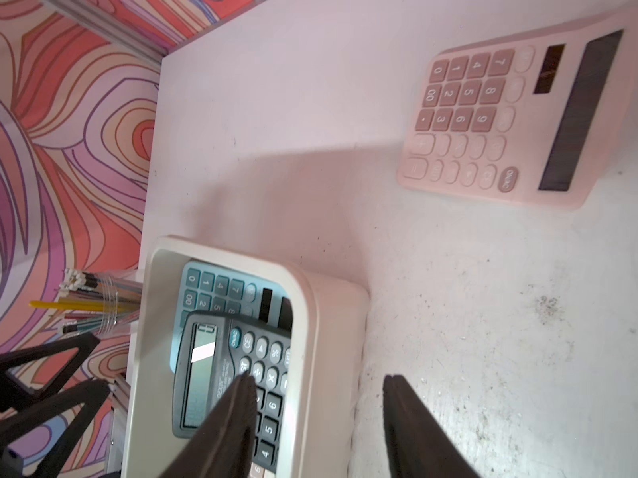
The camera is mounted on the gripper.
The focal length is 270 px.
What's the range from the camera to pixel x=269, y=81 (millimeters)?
Approx. 412 millimeters
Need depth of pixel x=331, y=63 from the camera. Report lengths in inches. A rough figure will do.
Approx. 14 inches
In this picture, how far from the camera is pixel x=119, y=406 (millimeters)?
Approx. 624 millimeters
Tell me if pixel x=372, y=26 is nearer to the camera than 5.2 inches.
Nope
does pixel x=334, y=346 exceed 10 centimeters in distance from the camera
Yep
